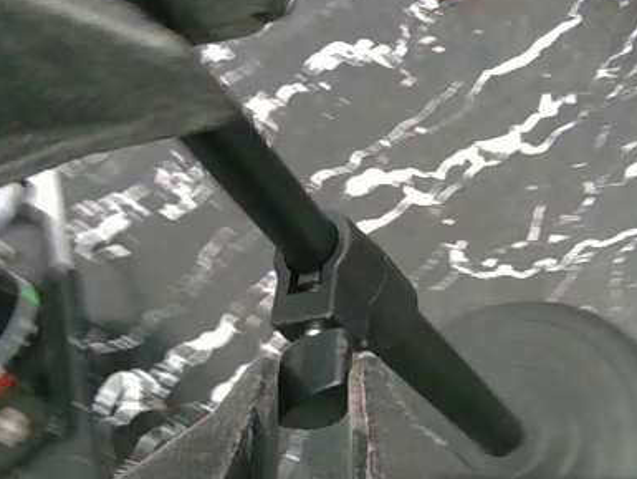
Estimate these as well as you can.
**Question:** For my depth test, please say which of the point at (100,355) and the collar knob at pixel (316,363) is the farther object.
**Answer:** the point at (100,355)

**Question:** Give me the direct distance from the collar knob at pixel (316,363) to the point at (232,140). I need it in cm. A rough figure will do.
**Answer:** 4 centimeters

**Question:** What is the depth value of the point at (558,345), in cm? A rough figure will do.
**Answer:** 26 centimeters

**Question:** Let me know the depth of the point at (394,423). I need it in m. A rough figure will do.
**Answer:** 0.10 meters

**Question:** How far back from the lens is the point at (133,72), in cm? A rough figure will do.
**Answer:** 9 centimeters

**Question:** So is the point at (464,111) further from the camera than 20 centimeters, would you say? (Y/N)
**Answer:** Y

